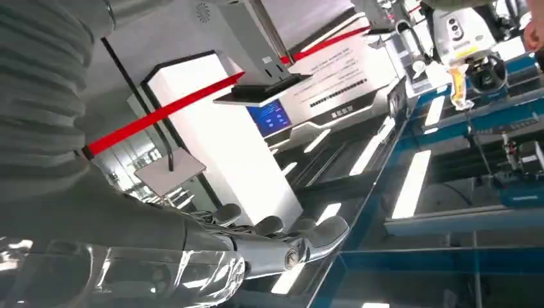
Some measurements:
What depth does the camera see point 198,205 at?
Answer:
13.7 feet
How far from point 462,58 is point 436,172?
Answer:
5.9 feet
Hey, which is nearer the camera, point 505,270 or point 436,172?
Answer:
point 505,270
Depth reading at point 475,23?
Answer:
5.0 feet
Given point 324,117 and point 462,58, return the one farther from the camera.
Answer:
point 324,117
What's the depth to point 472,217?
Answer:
6.7 feet
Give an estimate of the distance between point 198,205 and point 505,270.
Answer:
11.7 feet
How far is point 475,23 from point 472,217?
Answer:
4.4 feet
